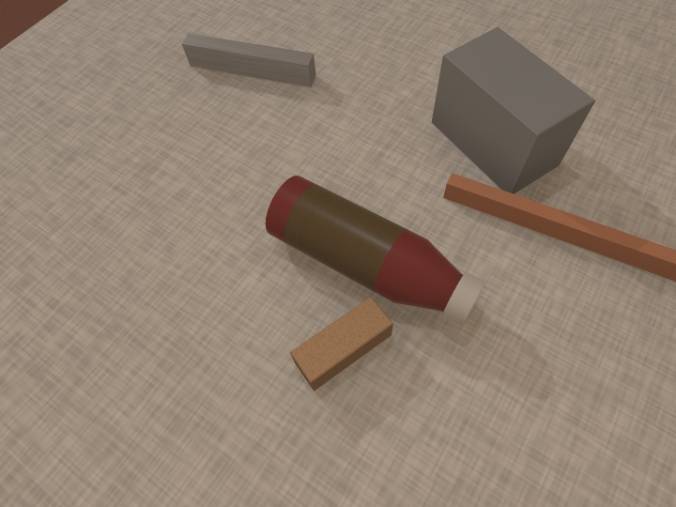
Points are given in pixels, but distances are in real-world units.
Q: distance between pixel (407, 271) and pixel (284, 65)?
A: About 22.4 cm.
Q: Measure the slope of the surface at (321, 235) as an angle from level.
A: About 41 degrees.
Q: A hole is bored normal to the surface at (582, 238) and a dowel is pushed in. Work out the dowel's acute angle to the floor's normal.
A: About 90 degrees.
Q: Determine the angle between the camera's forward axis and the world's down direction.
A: About 29 degrees.
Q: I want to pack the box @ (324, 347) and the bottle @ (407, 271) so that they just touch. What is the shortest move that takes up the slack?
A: About 0.5 cm.
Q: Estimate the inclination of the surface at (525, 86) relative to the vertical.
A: About 90 degrees.
